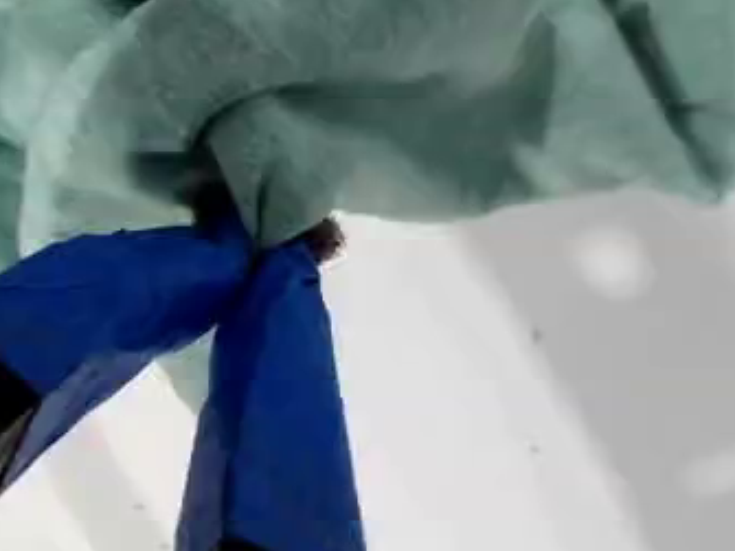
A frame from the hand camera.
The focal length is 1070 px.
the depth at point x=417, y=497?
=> 26.3 cm
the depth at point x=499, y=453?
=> 24.9 cm
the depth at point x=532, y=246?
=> 23.1 cm
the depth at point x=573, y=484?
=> 24.4 cm
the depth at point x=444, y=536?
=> 26.3 cm
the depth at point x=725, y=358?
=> 22.1 cm
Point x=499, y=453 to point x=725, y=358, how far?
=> 5.4 cm
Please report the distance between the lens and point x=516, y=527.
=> 25.4 cm
